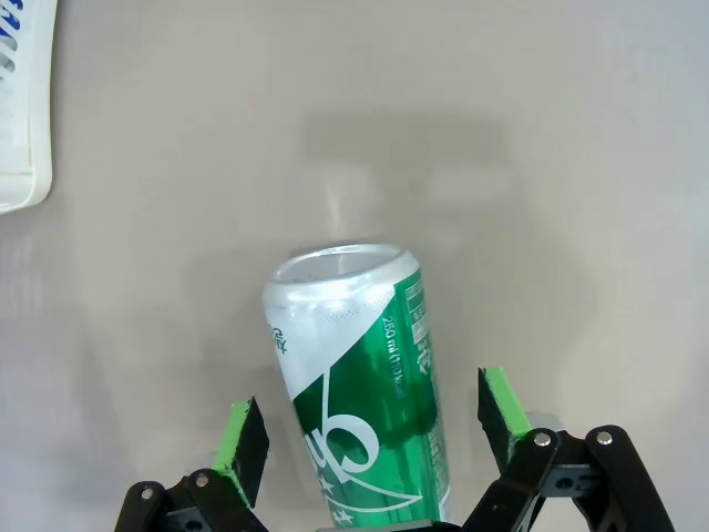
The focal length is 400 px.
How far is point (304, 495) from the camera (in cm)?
18.5
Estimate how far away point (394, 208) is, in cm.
15.3
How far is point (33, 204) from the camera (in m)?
0.145
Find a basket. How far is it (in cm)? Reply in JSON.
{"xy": [30, 135], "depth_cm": 12.9}
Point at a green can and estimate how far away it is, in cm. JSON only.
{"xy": [346, 305], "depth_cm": 11.1}
